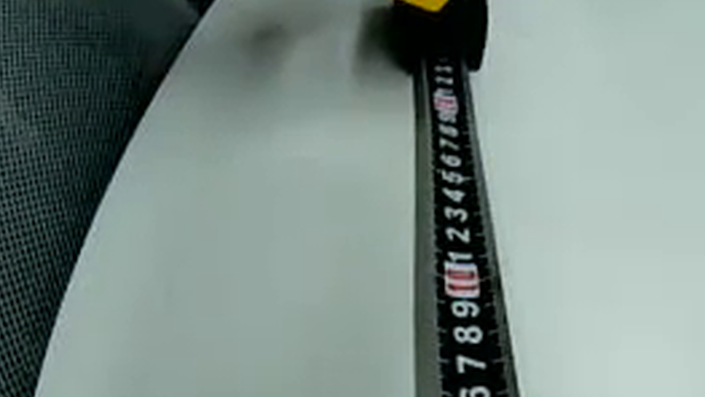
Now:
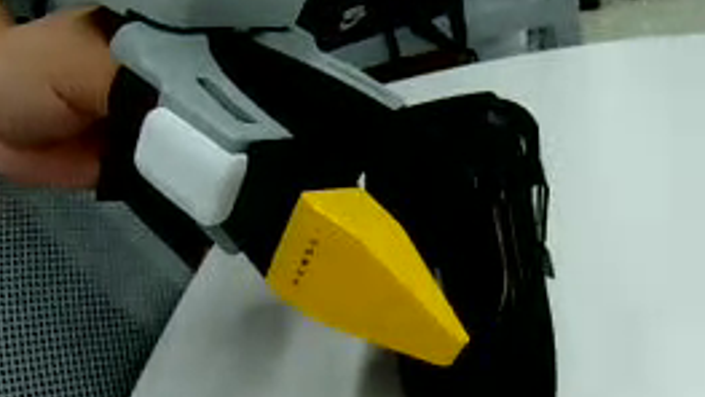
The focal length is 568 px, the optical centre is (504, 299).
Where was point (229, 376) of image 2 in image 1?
[242, 70]
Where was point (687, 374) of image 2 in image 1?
[566, 62]
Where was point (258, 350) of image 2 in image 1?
[264, 54]
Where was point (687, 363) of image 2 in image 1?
[566, 57]
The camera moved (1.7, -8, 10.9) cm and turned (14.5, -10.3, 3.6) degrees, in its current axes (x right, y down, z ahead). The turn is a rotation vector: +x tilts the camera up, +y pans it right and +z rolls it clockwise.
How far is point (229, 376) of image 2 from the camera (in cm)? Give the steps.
In image 1: (242, 70)
Lens distortion: too large to triangulate
Estimated depth ≈ 22.5 cm
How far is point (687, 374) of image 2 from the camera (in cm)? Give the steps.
In image 1: (566, 62)
Lens distortion: too large to triangulate
Estimated depth ≈ 18.2 cm
